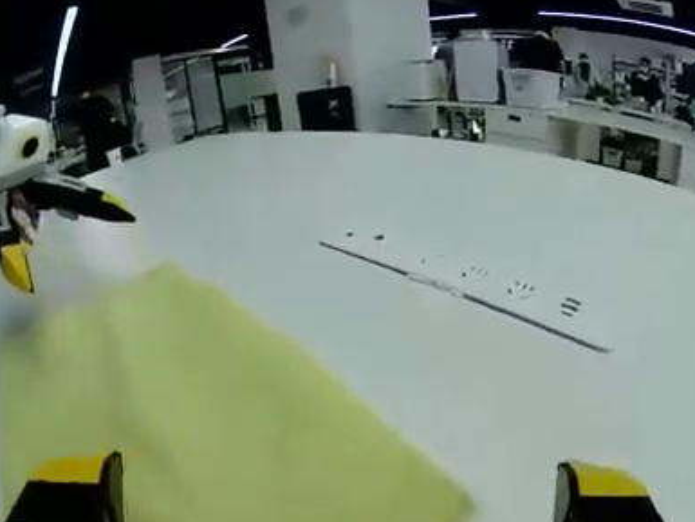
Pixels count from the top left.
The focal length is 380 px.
How far does the camera sit from the surface at [381, 105]? About 2.693 metres
Estimate the real-world distance between the surface at [518, 275] and the surface at [334, 226]. About 0.214 metres
In terms of depth, which comes first from the camera: the surface at [101, 333] or the surface at [333, 121]? The surface at [101, 333]
Give me the range from the camera to the surface at [334, 226]. About 0.436 metres
Along the viewing direction, how far away is the surface at [111, 481]? About 0.074 metres
If you measured from the camera, would the surface at [518, 275] or the surface at [529, 461] be closer? The surface at [529, 461]
